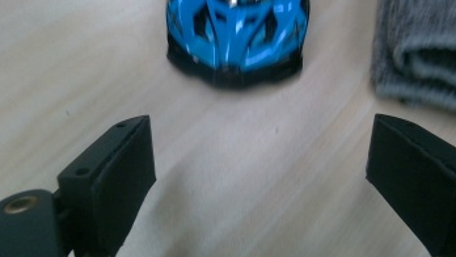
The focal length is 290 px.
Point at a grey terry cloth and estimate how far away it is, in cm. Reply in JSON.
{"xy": [442, 54], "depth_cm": 11.8}
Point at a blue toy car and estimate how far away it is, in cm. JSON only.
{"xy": [237, 9], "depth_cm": 13.4}
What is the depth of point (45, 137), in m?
0.130
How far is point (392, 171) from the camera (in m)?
0.081
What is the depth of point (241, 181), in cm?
12.3
